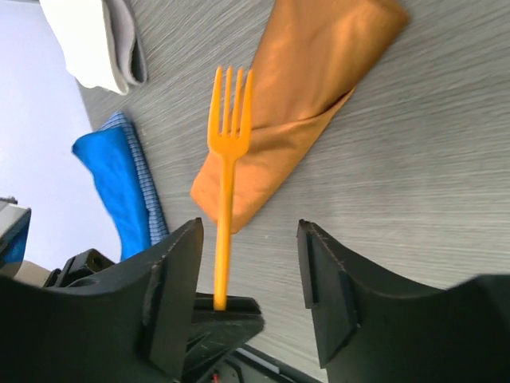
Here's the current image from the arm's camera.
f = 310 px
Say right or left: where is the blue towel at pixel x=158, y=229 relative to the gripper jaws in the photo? Left
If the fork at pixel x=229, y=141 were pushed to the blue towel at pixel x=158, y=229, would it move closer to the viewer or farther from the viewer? Farther
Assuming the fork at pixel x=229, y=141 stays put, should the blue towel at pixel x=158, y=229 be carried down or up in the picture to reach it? Up
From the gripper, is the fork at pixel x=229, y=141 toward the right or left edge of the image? Left
